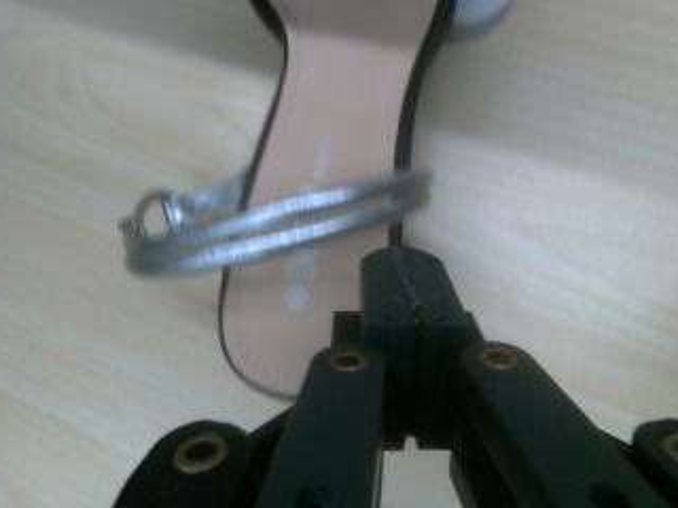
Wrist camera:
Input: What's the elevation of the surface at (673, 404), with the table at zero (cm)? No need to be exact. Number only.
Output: 0
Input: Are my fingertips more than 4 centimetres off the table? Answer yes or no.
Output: Yes.
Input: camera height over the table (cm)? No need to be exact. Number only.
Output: 19
